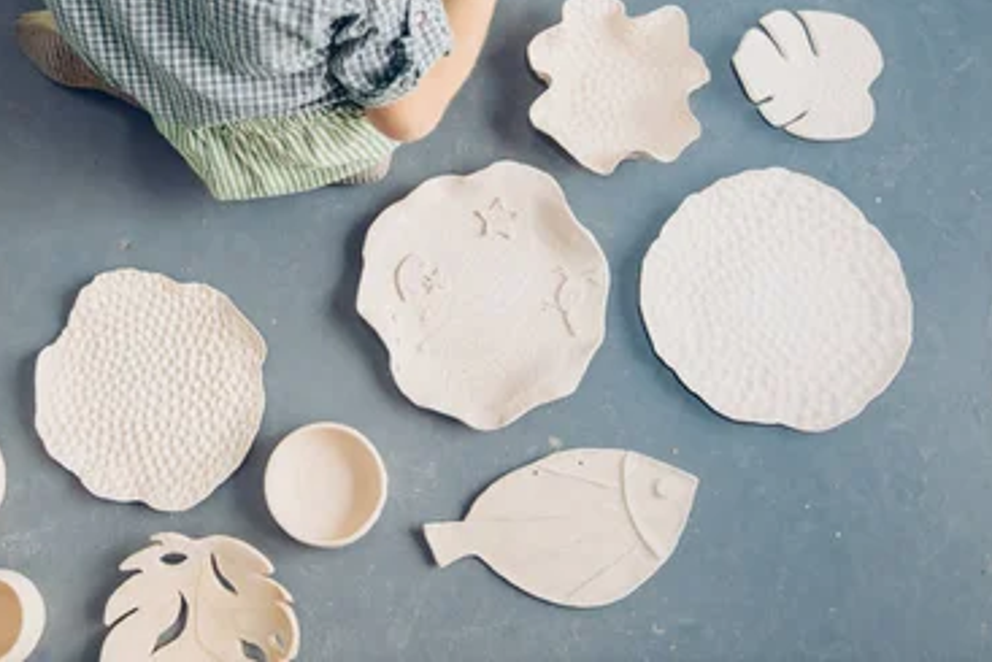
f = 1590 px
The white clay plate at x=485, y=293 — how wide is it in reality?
~0.23 m
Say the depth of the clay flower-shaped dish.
~1.56 m
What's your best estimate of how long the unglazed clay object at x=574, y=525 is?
~0.24 m
